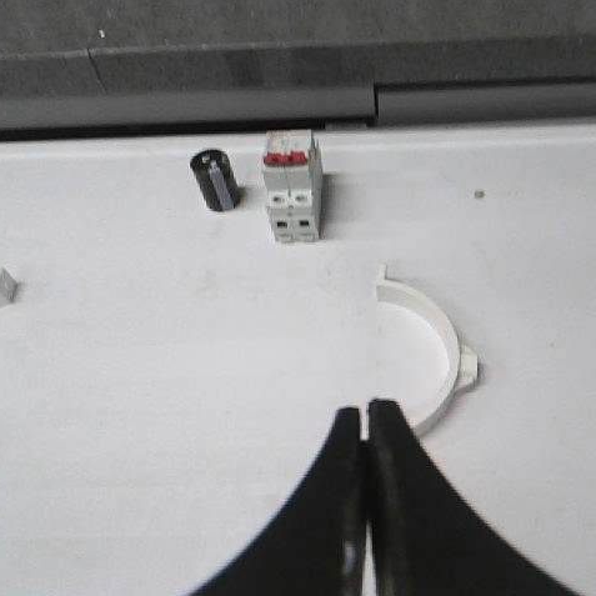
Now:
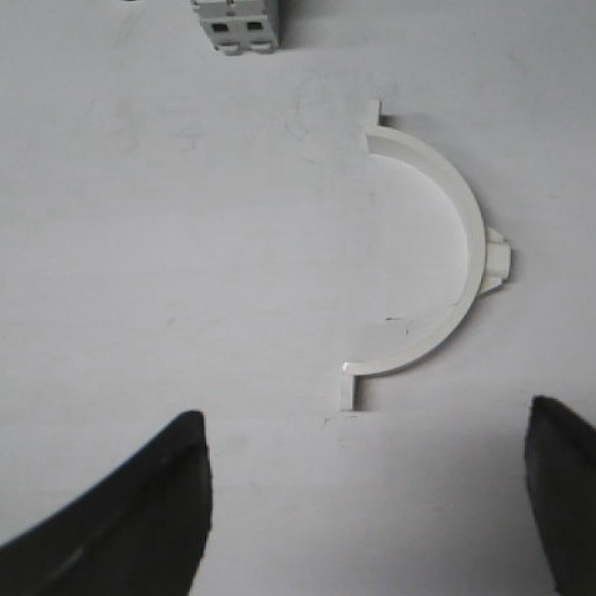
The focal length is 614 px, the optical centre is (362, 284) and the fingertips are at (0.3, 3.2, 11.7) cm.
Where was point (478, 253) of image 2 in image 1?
[454, 362]
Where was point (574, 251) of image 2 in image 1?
[525, 365]
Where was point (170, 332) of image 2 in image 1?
[228, 419]
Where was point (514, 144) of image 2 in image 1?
[479, 296]
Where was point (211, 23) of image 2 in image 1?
[277, 221]
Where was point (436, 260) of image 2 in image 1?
[425, 370]
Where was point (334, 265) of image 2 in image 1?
[350, 373]
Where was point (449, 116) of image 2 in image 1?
[433, 280]
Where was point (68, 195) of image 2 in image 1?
[163, 328]
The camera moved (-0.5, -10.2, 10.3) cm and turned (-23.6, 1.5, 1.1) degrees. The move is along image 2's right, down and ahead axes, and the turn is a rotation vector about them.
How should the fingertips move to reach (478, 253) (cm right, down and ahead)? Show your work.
Same point in image 1: (454, 362)
Lens distortion: small
Without the rotation = (454, 362) rotated by (23.6, -1.5, -1.1) degrees = (439, 102)
Parallax in y = 102 - 253 = -151 px
Pixels from centre = 102 - 284 = -182 px
Depth = (focal length * move down - pixels from centre * move ahead) / parallax = (614 * (-10.2) - (-182) * 10.3) / (-151) = (-6262.8 - (-1874.6)) / (-151) = -4388.2 / (-151) = 29.1 cm
Right of the camera = (x - centre x) * depth / focal length = (478 - 362) * 29.1 / 614 = 5.5 cm
Down from the camera = (y - centre y) * depth / focal length = (253 - 284) * 29.1 / 614 = -1.5 cm
Offset = (right, down, depth) - fingertips = (5.5, -1.5, 29.1) - (0.3, 3.2, 11.7) = (5.2, -4.7, 17.4) cm
Between the fingers? no
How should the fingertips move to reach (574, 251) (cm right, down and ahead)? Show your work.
Same point in image 1: (525, 365)
Lens distortion: small
Without the rotation = (525, 365) rotated by (23.6, -1.5, -1.1) degrees = (512, 104)
Parallax in y = 104 - 251 = -147 px
Pixels from centre = 104 - 284 = -180 px
Depth = (focal length * move down - pixels from centre * move ahead) / parallax = (614 * (-10.2) - (-180) * 10.3) / (-147) = (-6262.8 - (-1854)) / (-147) = -4408.8 / (-147) = 30.0 cm
Right of the camera = (x - centre x) * depth / focal length = (574 - 362) * 30.0 / 614 = 10.4 cm
Down from the camera = (y - centre y) * depth / focal length = (251 - 284) * 30.0 / 614 = -1.6 cm
Offset = (right, down, depth) - fingertips = (10.4, -1.6, 30.0) - (0.3, 3.2, 11.7) = (10.1, -4.8, 18.3) cm
Between the fingers? no
